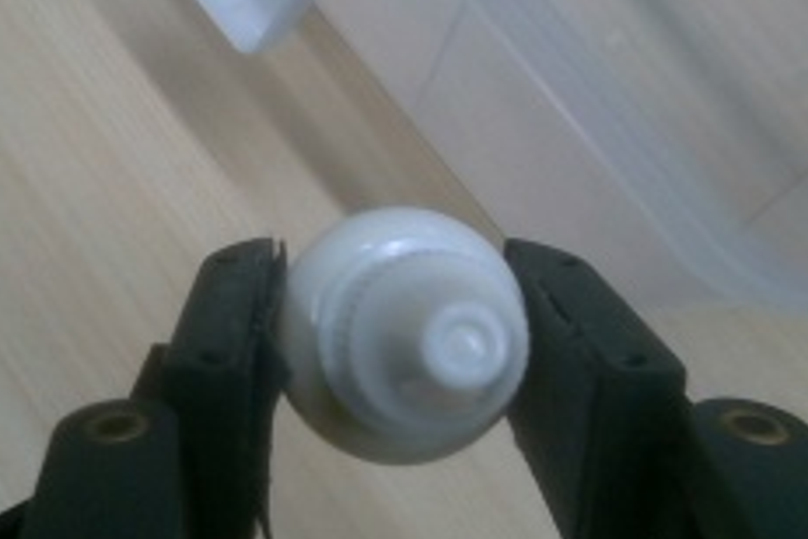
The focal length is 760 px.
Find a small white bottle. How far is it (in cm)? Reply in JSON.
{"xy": [404, 355], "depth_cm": 7.7}
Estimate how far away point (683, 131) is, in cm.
24.6
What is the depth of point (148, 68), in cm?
23.9
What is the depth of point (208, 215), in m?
0.234
